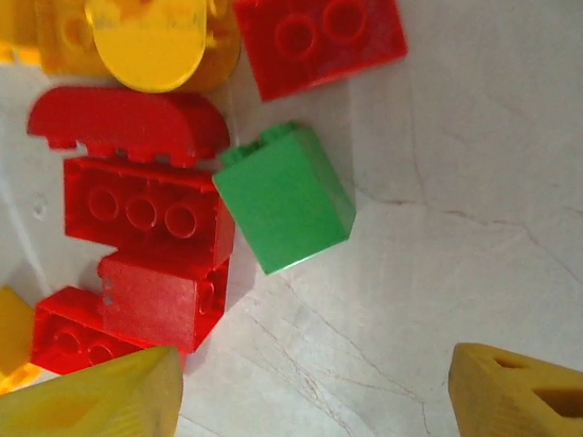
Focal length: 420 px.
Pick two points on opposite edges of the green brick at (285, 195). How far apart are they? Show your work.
Physical size ≈ 4.4 cm
Opposite edges: (255, 141), (317, 252)
Apparent size = √((317 - 255)² + (252 - 141)²) = 127 px
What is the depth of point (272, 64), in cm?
13.1
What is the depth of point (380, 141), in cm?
15.3
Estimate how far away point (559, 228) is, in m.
0.149
